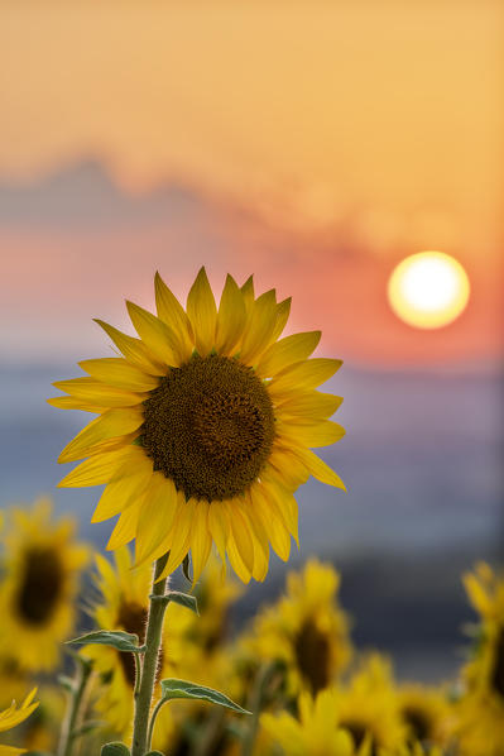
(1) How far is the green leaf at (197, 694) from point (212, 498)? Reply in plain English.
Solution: 137 mm
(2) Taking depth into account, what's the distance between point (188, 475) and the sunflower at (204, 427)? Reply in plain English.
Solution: It's about 33 mm.
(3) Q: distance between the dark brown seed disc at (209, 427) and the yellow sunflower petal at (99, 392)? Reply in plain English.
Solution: The distance is about 77 mm.
